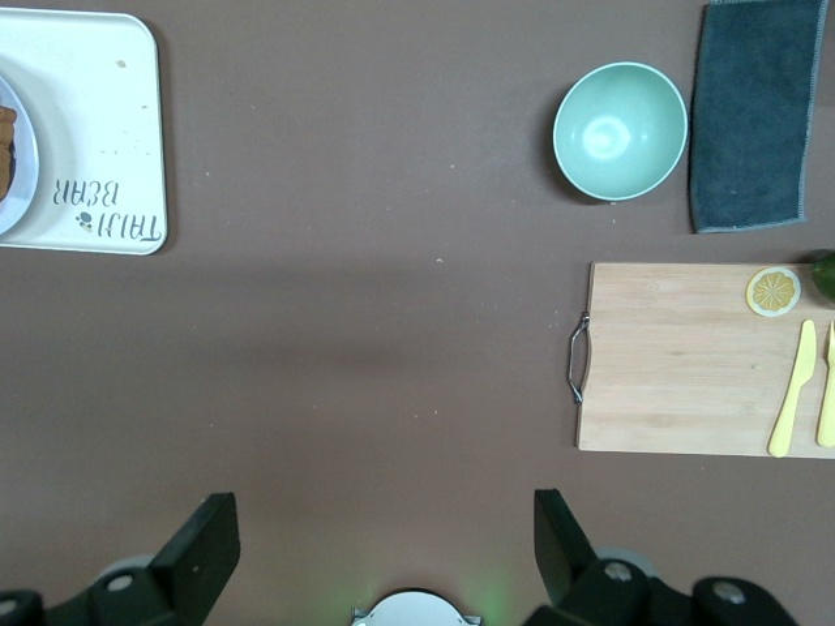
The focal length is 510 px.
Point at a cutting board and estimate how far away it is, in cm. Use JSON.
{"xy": [688, 371], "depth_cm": 60.6}
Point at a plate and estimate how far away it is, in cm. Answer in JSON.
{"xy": [16, 202], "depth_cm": 61.3}
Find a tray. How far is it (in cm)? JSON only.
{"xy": [82, 74], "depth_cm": 57.8}
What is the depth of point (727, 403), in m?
0.61
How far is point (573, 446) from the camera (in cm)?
64.4
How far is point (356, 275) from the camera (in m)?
0.61
